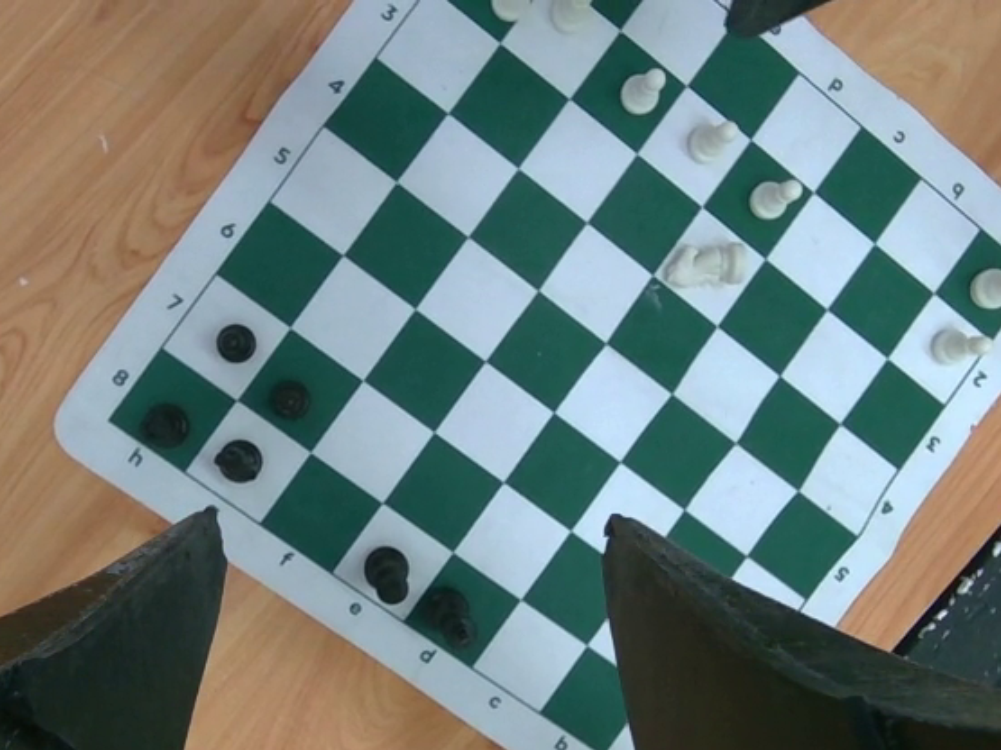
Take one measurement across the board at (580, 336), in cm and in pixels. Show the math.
Physical span: about 33.6 cm
Edges: (266, 120), (891, 551)
Span in pixels = sqrt((891 - 266)^2 + (551 - 120)^2) = 759 px
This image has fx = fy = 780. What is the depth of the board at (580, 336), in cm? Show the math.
Distance from the camera = focal length * physical span / span in pixels = 780 * 33.6 / 759 = 34.5 cm
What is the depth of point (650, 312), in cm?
33.9
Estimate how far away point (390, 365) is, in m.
0.328
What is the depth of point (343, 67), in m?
0.319
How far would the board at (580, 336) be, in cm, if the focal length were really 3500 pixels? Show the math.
Distance from the camera = focal length * physical span / span in pixels = 3500 * 33.6 / 759 = 154.9 cm
